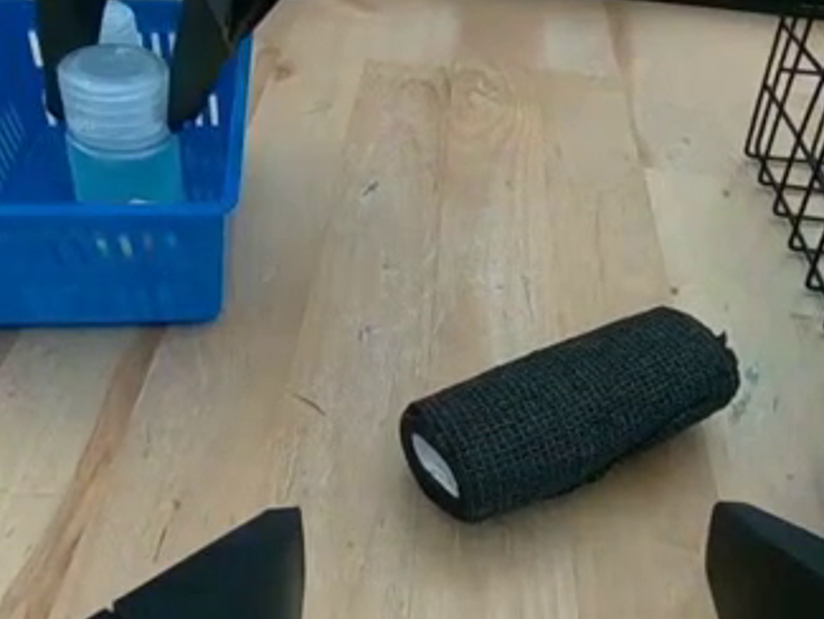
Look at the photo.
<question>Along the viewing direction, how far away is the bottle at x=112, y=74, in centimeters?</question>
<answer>It's about 23.8 cm away.</answer>
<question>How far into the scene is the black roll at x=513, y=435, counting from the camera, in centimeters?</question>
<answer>The black roll at x=513, y=435 sits about 22.7 cm away.</answer>
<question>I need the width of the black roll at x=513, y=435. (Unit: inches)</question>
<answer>My estimate is 1.6 in.</answer>
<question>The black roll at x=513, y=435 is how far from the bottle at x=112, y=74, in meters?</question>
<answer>It comes to 0.157 m.</answer>
